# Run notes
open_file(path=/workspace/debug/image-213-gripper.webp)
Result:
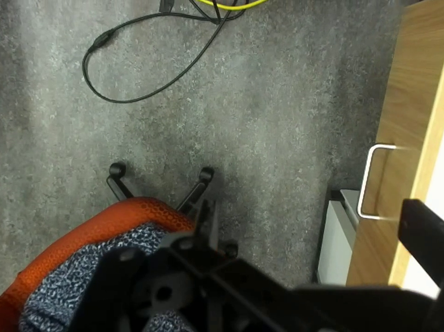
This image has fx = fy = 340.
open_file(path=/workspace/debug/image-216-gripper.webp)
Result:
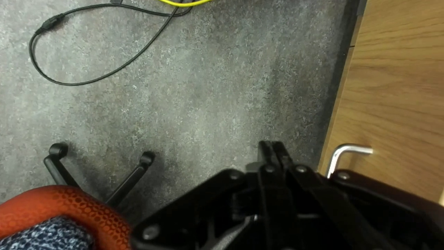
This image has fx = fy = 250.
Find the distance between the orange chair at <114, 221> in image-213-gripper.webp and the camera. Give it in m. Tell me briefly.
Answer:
Approximately 0.84 meters.
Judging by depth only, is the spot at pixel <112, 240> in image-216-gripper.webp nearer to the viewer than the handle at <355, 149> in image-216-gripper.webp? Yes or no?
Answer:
no
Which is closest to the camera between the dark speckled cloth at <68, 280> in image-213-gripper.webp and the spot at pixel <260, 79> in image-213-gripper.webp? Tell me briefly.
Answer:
The dark speckled cloth at <68, 280> in image-213-gripper.webp, it seems.
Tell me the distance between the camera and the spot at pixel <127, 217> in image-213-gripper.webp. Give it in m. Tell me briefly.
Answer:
Roughly 0.85 meters.
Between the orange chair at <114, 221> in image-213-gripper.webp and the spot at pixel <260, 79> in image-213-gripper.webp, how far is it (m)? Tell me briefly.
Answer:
~0.69 meters
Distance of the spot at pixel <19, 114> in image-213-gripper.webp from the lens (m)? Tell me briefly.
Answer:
About 1.38 meters from the camera.
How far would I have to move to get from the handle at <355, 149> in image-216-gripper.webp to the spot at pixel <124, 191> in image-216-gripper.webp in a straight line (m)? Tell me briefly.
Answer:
Roughly 0.97 meters in a straight line.
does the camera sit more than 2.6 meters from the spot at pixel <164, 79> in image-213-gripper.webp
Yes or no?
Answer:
no
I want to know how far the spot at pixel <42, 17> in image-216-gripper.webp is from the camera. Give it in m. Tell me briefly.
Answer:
Approximately 0.93 meters.
